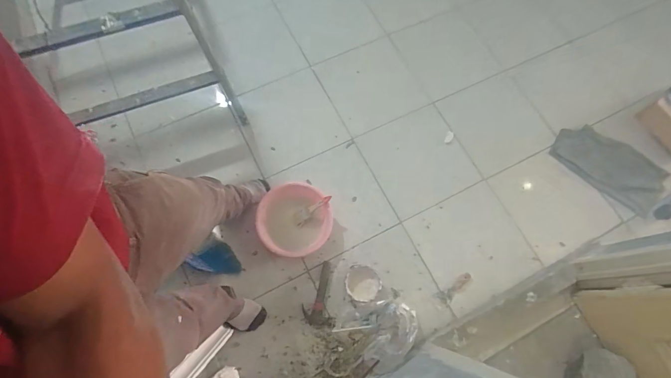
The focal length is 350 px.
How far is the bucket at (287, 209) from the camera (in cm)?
128.9
